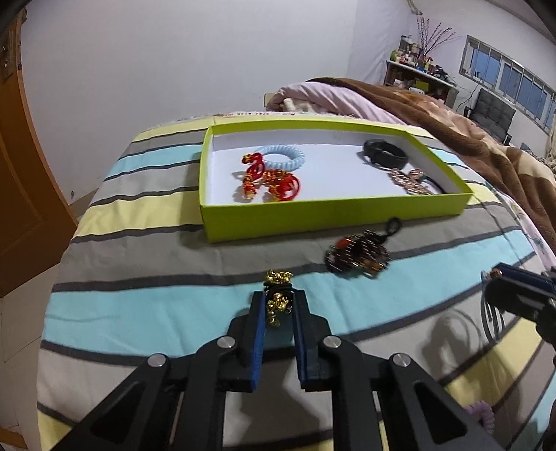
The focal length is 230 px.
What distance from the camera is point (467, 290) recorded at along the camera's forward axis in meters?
0.138

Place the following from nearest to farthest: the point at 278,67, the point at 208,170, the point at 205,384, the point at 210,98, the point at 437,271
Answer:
the point at 205,384, the point at 437,271, the point at 208,170, the point at 210,98, the point at 278,67

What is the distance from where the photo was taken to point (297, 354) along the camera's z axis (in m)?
0.077

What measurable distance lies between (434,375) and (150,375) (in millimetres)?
153

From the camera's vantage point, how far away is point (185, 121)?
13.03 inches

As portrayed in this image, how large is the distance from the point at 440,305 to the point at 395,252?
57mm

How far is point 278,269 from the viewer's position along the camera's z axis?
0.481ft

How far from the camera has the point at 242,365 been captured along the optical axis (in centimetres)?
6.8

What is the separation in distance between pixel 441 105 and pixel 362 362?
1739 mm

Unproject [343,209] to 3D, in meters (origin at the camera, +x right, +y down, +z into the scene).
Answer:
(0.046, -0.012, 0.157)

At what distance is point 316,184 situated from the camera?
21.2 cm

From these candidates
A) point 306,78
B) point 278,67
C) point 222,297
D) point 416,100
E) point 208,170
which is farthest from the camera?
point 306,78

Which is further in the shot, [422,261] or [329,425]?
[422,261]

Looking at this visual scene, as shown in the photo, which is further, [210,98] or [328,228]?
[210,98]

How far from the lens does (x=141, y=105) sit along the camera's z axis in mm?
840

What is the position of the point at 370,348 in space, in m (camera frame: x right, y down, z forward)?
(0.054, 0.071, 0.110)

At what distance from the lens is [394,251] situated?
163 millimetres

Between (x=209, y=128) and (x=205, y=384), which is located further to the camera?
(x=209, y=128)

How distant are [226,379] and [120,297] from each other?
4.15 inches

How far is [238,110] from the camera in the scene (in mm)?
1204

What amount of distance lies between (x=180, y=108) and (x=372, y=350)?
48.85 inches

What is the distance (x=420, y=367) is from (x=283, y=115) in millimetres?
381

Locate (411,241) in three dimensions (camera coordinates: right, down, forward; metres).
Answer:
(0.114, 0.012, 0.173)
